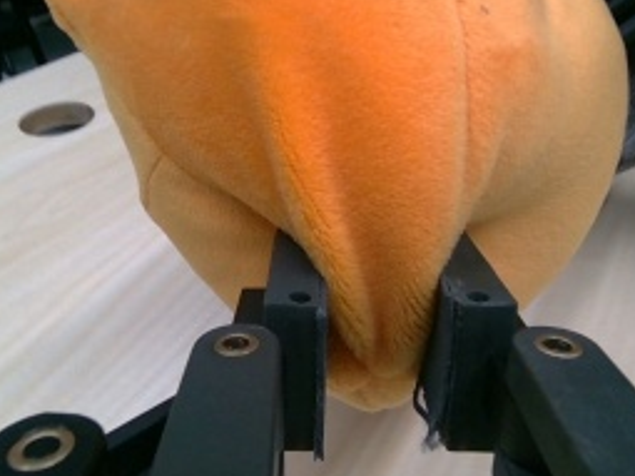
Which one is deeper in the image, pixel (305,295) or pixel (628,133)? Pixel (628,133)
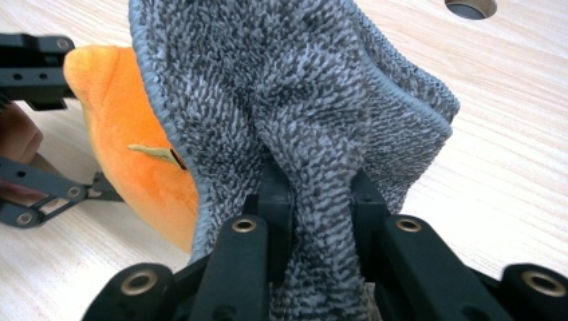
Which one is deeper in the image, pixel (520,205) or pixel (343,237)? Pixel (520,205)
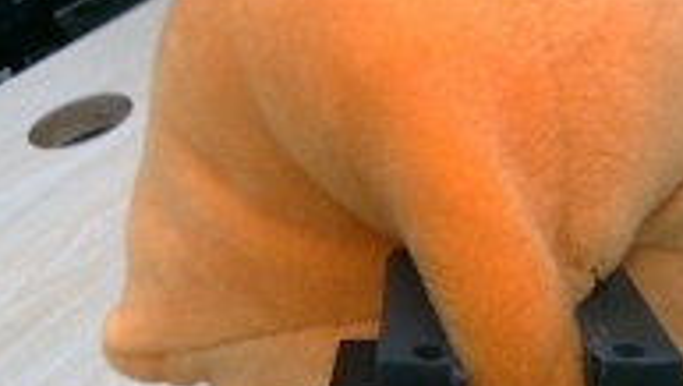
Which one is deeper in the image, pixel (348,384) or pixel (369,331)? Pixel (369,331)
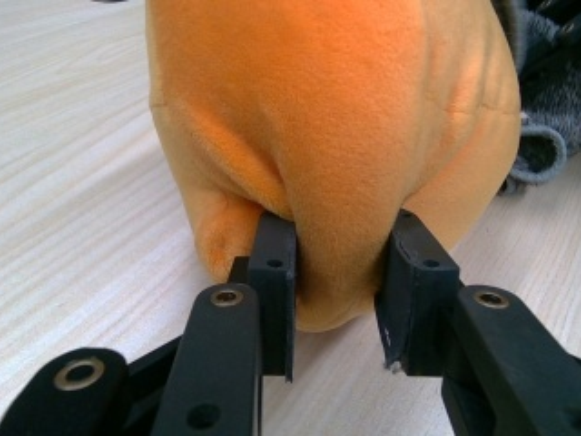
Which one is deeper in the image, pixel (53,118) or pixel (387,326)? Pixel (53,118)
